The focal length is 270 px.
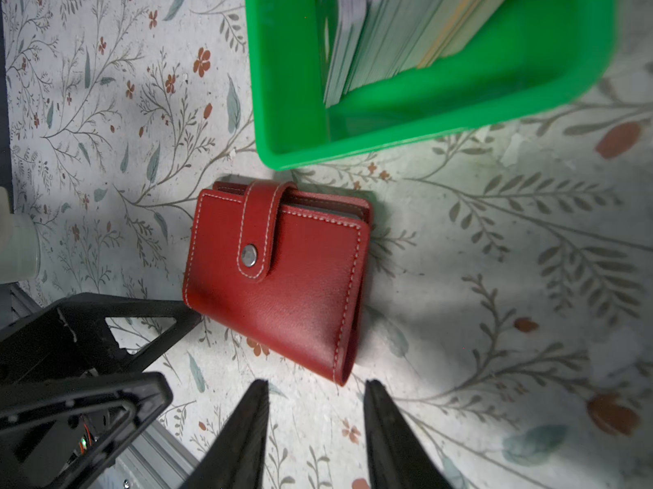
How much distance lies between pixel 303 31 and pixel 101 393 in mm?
160

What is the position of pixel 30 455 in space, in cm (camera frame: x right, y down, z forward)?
(-13.6, 9.1, 12.3)

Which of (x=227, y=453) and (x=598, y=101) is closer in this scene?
(x=227, y=453)

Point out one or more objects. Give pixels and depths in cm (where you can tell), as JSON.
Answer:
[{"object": "credit cards", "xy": [405, 38], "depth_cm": 8.7}, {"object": "green tray", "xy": [363, 144]}]

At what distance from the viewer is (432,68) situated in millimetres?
104

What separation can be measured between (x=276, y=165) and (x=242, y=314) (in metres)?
0.078

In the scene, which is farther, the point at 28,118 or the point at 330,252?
the point at 28,118

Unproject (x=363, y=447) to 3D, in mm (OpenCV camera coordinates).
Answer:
(18, 93, 137)

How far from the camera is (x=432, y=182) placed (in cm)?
11.0

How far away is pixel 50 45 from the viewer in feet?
0.951

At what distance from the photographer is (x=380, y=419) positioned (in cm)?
7.7

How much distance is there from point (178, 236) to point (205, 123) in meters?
0.079

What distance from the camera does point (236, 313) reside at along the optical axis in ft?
0.465

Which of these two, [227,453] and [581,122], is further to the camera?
[581,122]

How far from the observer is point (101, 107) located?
9.56 inches

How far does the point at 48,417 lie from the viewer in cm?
9.9

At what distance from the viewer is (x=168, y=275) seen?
210 millimetres

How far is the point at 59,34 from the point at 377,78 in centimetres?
37.4
